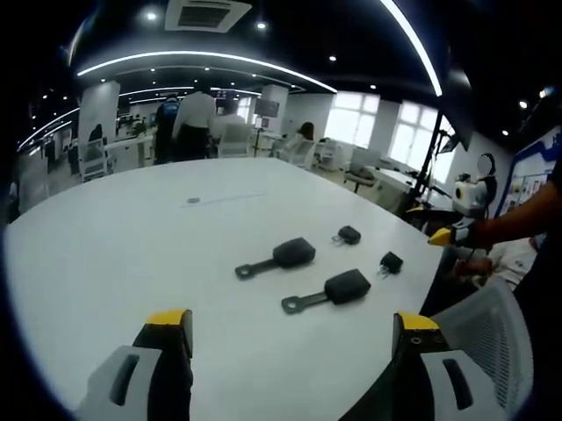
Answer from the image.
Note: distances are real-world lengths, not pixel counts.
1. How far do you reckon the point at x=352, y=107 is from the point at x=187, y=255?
~619.8 cm.
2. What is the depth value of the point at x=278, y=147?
~347.6 cm.
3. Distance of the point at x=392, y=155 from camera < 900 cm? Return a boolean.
True
